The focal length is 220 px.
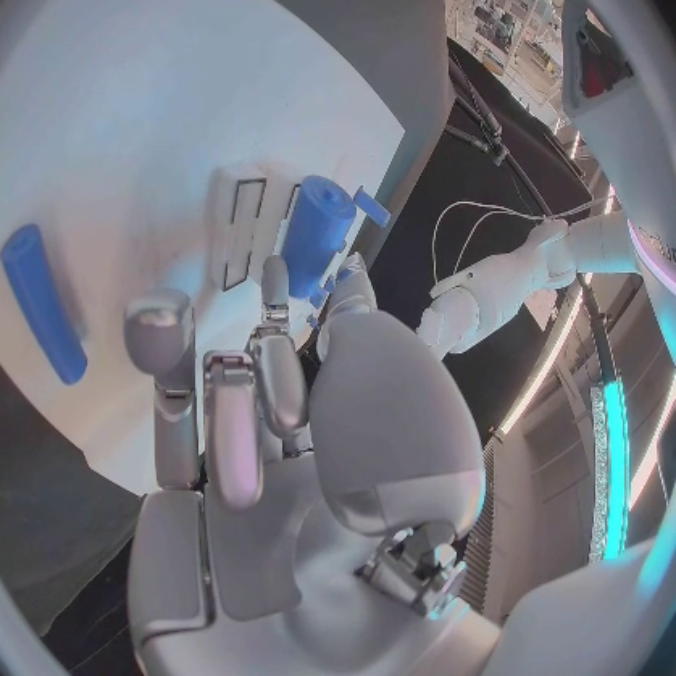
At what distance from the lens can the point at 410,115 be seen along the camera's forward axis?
0.752ft

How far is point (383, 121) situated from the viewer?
0.586ft

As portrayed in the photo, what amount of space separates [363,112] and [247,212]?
0.130 meters

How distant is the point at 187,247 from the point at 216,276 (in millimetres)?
25

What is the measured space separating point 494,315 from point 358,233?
0.273 m

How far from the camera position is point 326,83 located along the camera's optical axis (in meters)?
0.093

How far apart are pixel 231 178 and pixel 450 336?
0.355 meters

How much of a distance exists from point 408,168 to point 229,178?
0.448m

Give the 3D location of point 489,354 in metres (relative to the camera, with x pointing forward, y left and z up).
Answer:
(0.956, -0.765, -0.070)

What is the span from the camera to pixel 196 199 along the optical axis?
7.4cm

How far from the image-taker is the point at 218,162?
0.073m

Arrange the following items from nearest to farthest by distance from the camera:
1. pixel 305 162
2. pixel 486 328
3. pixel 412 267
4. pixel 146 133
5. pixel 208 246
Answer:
pixel 146 133, pixel 208 246, pixel 305 162, pixel 486 328, pixel 412 267

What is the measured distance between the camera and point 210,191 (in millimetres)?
79

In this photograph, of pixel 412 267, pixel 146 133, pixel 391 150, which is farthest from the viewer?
pixel 412 267

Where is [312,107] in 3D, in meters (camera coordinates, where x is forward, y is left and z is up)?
(0.098, 0.012, 0.107)

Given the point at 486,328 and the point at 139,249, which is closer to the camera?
the point at 139,249

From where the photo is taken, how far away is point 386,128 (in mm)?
195

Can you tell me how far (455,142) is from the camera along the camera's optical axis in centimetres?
53.8

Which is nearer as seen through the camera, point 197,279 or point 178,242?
point 178,242

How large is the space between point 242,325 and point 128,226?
5.16 inches

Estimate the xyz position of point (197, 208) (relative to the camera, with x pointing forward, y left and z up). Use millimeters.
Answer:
(78, 63, 47)

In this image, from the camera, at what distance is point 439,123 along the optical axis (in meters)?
0.403

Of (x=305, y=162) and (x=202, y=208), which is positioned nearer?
(x=202, y=208)
